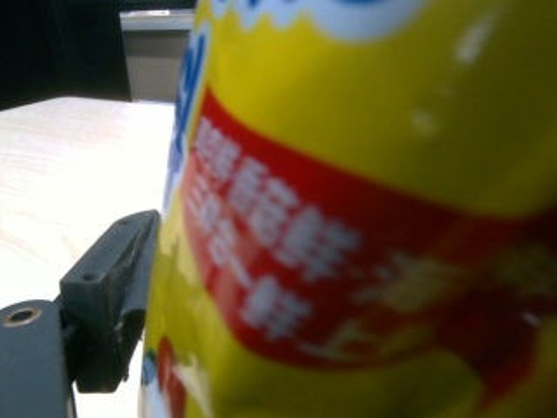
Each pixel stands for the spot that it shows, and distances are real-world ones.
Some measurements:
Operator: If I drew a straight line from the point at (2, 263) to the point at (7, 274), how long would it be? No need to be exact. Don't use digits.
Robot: fifteen millimetres
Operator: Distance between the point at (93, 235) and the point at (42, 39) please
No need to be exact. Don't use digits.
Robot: six hundred sixty-eight millimetres
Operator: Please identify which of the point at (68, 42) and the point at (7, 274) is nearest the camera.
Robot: the point at (7, 274)
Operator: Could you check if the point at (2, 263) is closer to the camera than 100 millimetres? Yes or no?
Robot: no
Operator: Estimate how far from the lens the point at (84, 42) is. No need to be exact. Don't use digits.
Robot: seven hundred twenty-nine millimetres
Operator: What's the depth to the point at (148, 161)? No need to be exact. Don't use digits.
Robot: three hundred eighty-eight millimetres
